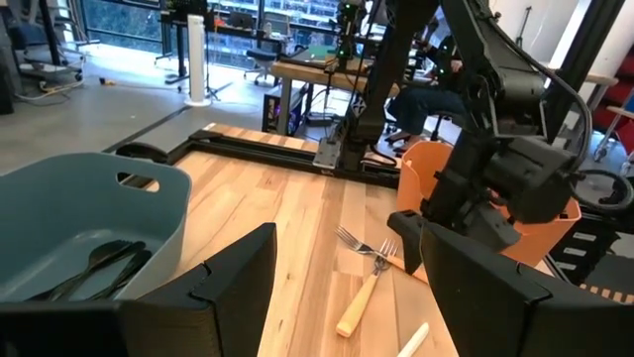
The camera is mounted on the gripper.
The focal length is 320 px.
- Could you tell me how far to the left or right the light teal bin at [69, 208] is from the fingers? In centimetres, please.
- Just about 33.4 centimetres to the left.
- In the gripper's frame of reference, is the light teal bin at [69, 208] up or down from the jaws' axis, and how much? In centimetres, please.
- The gripper should go 11.7 centimetres down.
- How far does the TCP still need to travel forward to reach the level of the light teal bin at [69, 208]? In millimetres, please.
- Roughly 274 millimetres.
